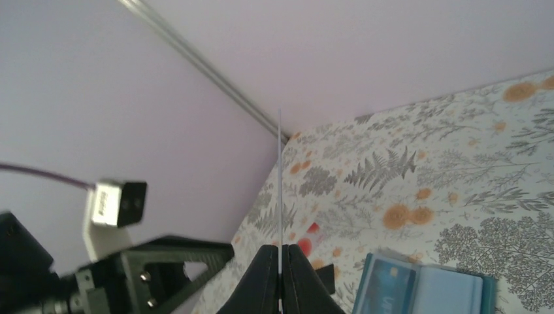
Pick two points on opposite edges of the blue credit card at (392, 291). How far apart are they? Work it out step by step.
Actual size ≈ 5.4 cm
Edge pixels: (368, 285), (411, 296)
Size in the image = √((411 - 368)² + (296 - 285)²) = 44 px
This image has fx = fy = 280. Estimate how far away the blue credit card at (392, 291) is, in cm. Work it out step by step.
Distance from the camera = focal length · actual size / size in the image = 280 · 5.4 / 44 = 34.4 cm
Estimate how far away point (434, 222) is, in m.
0.399
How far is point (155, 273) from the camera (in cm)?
22.9
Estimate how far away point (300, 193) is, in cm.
68.8
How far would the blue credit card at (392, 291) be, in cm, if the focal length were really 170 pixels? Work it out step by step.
Distance from the camera = focal length · actual size / size in the image = 170 · 5.4 / 44 = 20.9 cm
